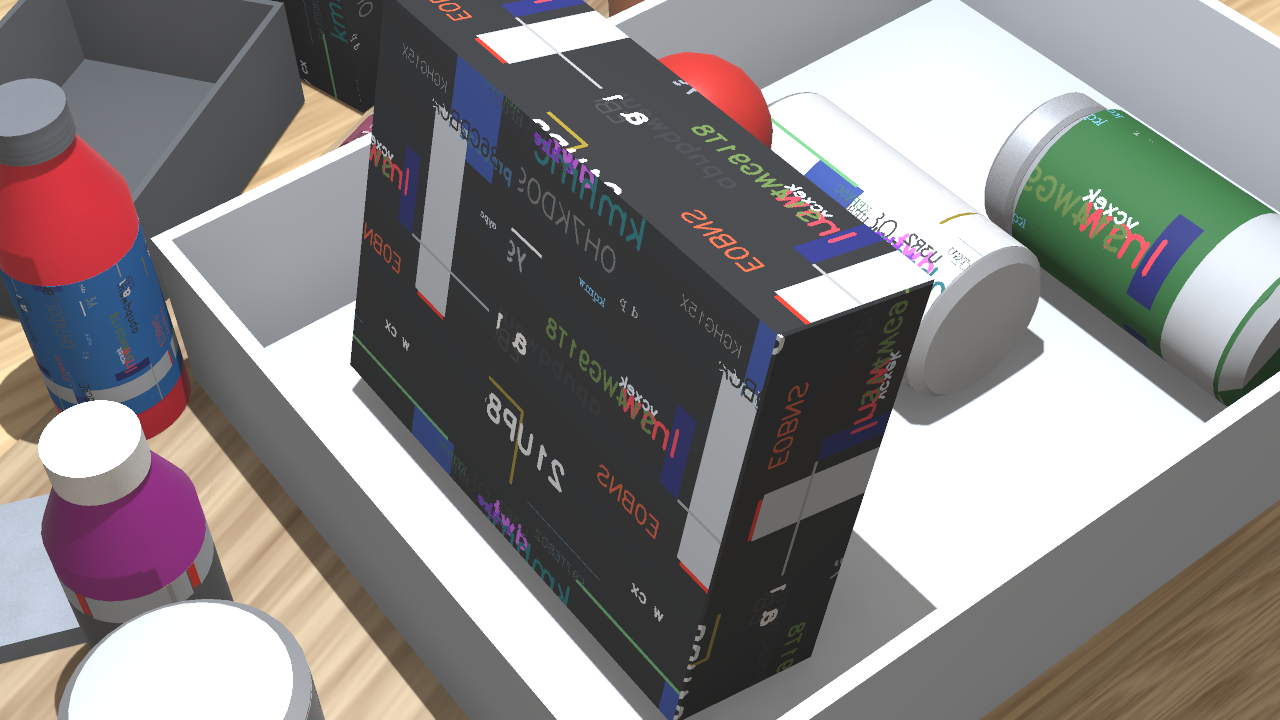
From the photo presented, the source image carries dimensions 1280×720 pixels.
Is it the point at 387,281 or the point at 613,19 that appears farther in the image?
the point at 613,19

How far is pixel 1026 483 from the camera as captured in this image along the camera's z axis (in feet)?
2.199

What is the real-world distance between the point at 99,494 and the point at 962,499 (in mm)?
301

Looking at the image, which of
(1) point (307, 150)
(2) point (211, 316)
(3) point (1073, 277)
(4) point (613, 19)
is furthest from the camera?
(1) point (307, 150)

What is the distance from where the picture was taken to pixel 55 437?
54.8 centimetres

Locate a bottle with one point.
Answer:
(121, 521)

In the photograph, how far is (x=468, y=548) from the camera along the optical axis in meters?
0.660

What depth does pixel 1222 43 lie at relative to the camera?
0.744 m

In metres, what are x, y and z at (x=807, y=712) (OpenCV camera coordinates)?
(0.047, 0.100, 0.525)

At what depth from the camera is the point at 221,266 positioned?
692 mm

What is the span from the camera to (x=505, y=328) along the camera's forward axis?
0.604 metres

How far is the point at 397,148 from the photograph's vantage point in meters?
0.628

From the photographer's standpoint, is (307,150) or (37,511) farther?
(307,150)

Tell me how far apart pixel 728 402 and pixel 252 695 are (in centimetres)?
15.1

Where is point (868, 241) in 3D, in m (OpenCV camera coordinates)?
(0.066, -0.034, 0.537)

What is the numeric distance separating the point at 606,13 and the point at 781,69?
9.8 cm

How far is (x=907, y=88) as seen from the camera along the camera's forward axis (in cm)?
82.5

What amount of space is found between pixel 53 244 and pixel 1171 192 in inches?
15.55
